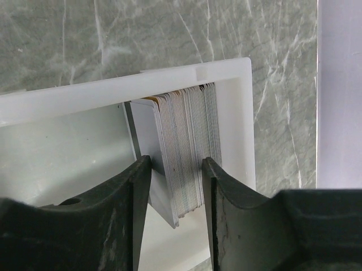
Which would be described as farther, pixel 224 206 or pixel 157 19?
pixel 157 19

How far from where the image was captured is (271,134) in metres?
0.27

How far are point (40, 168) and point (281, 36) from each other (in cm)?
26.2

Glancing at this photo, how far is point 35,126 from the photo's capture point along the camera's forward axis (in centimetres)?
14.7

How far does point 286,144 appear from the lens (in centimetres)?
28.9

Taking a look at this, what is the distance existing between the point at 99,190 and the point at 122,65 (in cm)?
10.9

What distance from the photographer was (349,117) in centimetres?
32.8

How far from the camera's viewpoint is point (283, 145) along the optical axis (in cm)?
28.6

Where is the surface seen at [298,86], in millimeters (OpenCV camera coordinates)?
(141, -59, 276)

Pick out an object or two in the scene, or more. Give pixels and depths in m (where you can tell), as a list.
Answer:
- tray (113,93)
- cards (186,147): 0.147 m

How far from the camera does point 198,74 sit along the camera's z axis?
13.3cm

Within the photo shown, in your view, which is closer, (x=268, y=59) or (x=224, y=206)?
(x=224, y=206)

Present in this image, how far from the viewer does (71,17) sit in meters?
0.15

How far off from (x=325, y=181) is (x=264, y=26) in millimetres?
300

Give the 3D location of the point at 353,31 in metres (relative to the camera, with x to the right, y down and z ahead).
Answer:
(0.221, -0.135, 0.289)

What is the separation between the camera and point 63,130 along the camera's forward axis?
0.511 feet

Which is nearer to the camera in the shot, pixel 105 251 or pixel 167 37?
pixel 105 251
